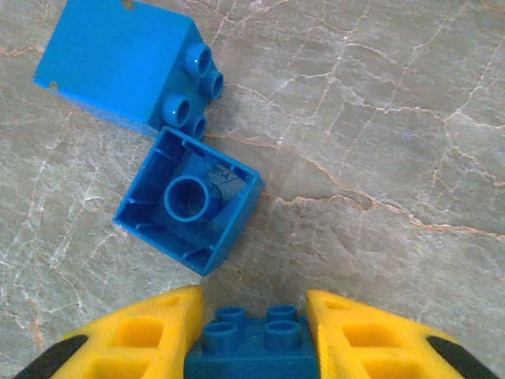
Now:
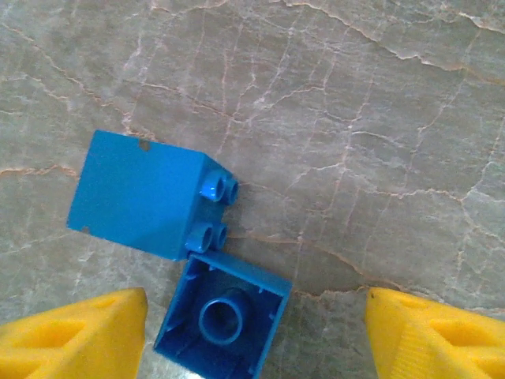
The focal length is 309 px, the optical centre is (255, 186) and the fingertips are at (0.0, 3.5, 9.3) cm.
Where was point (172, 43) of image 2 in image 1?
out of view
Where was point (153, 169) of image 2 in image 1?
[134, 30]
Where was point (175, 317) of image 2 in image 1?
[140, 193]
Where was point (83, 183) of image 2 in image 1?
[56, 36]
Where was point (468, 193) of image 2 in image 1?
[452, 114]
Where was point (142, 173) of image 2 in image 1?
[122, 33]
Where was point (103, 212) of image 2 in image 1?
[75, 70]
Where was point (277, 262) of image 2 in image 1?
[253, 164]
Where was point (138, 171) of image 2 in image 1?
[118, 31]
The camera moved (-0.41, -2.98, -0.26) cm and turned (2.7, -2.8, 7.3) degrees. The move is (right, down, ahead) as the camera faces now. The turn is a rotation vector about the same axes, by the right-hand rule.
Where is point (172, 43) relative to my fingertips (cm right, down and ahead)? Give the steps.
Same point in image 1: out of view, so can't triangulate
Depth ≈ 13.2 cm
Right of the camera = (x - centre x) * depth / focal length = (172 - 255) * 13.2 / 309 = -3.5 cm
Down from the camera = (y - centre y) * depth / focal length = (43 - 186) * 13.2 / 309 = -6.1 cm
From the fingertips = (right, down, depth) - fingertips = (-3.5, -6.1, 13.2) - (0.0, 3.5, 9.3) = (-3.5, -9.6, 3.9) cm
If I closed now, would that point be between the fingertips? no
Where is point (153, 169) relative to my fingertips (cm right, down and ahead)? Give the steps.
Same point in image 1: (134, 30)
Lens distortion: small
Corrected for the turn = (134, 30) rotated by (-2.7, 2.8, -7.3) degrees = (136, 65)
Parallax in y = 65 - 169 = -104 px
Pixels from centre = 65 - 186 = -121 px
Depth = (focal length * move down - pixels from centre * move ahead) / parallax = (309 * (-2.98) - (-121) * (-0.26)) / (-104) = (-920.82 - 31.46) / (-104) = -952.28 / (-104) = 9.2 cm
Right of the camera = (x - centre x) * depth / focal length = (153 - 255) * 9.2 / 309 = -3.0 cm
Down from the camera = (y - centre y) * depth / focal length = (169 - 186) * 9.2 / 309 = -0.5 cm
From the fingertips = (right, down, depth) - fingertips = (-3.0, -0.5, 9.2) - (0.0, 3.5, 9.3) = (-3.0, -4.0, -0.1) cm
If I closed now, would that point be between the fingertips? no
